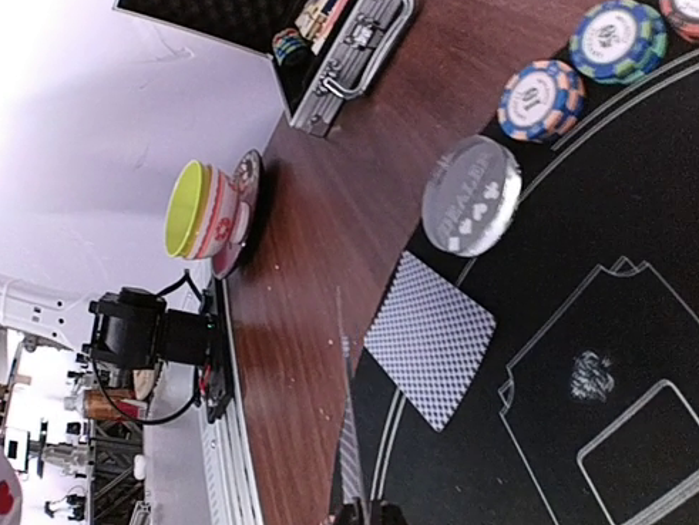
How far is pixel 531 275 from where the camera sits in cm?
19.2

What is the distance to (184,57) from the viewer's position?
552mm

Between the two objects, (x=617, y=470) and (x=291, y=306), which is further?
(x=291, y=306)

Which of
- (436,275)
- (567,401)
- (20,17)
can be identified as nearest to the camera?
(567,401)

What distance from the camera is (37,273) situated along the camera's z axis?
2.226 ft

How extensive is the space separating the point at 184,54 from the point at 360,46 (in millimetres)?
292

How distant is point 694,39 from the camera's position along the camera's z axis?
0.13m

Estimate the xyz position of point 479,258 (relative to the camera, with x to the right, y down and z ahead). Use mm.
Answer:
(61, -2, 222)

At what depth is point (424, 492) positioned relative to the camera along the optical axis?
213 mm

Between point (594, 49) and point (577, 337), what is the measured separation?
119 mm

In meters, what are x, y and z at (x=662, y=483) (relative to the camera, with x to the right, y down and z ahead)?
(0.100, 0.071, 0.121)

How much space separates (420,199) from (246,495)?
0.31 metres

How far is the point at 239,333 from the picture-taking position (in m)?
0.51

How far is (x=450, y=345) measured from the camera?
0.736 ft

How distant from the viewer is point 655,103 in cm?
15.2

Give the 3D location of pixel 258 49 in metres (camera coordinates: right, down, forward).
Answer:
(-0.113, -0.263, 0.551)

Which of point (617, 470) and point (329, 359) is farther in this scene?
point (329, 359)

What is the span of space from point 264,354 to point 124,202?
0.37 m

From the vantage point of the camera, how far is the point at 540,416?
0.17 meters

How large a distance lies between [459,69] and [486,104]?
0.04 meters

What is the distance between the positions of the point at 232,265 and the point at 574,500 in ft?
1.42

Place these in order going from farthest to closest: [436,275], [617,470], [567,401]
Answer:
1. [436,275]
2. [567,401]
3. [617,470]
